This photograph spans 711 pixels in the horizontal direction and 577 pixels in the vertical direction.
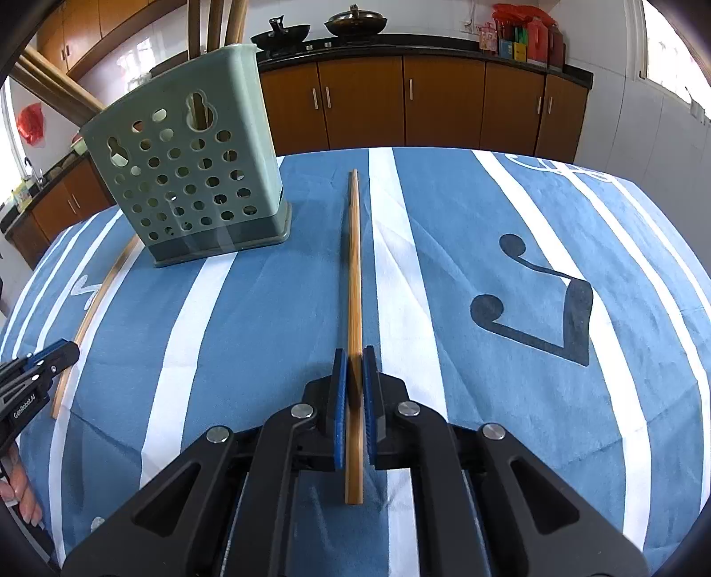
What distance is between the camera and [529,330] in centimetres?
13.0

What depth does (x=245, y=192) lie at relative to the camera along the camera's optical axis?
0.539 ft

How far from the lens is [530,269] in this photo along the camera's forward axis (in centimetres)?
16.0

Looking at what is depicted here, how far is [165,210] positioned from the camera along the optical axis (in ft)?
0.521

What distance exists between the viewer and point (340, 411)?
82mm

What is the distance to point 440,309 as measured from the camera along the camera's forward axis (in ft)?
0.480

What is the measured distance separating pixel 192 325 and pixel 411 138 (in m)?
1.345

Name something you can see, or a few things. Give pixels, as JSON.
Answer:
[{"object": "dark counter", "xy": [400, 42]}]

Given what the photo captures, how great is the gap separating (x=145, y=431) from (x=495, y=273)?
0.768 feet

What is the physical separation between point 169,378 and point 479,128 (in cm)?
151.8

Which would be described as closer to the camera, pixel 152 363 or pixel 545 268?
pixel 152 363

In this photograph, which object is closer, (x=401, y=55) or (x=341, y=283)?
(x=341, y=283)

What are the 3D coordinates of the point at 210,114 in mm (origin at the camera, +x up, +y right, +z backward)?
(98, -82, -116)

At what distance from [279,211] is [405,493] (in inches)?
7.42

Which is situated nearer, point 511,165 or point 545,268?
point 545,268

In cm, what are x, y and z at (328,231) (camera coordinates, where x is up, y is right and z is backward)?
(4.1, -2.0, -19.8)

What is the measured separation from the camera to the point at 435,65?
35.20 inches

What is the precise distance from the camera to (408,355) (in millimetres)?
130
